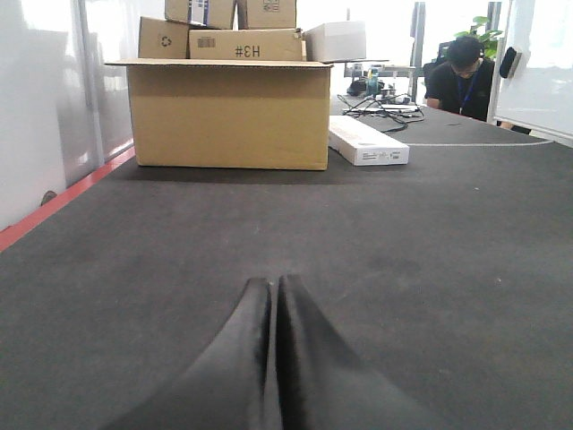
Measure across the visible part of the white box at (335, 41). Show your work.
Actual size ~ 7.1 cm
Edge pixels: (334, 23), (337, 61)
Apparent size = sqrt((337 - 334)**2 + (61 - 23)**2) = 38 px
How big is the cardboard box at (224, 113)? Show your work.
Actual size ~ 43.6 cm
Edge pixels: (130, 111), (327, 116)
Apparent size = sqrt((327 - 130)**2 + (116 - 111)**2) = 197 px
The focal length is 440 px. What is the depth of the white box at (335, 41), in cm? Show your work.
Distance from the camera = focal length * actual size / apparent size = 440 * 7.1 / 38 = 82.2 cm
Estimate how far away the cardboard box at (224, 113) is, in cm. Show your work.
Distance from the camera = focal length * actual size / apparent size = 440 * 43.6 / 197 = 97.4 cm
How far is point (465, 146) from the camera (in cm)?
132.3
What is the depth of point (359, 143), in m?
1.101
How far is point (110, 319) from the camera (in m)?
0.446
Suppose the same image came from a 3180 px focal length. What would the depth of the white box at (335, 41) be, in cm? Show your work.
Distance from the camera = focal length * actual size / apparent size = 3180 * 7.1 / 38 = 594.2 cm
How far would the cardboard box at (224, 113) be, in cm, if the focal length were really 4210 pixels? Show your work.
Distance from the camera = focal length * actual size / apparent size = 4210 * 43.6 / 197 = 931.8 cm
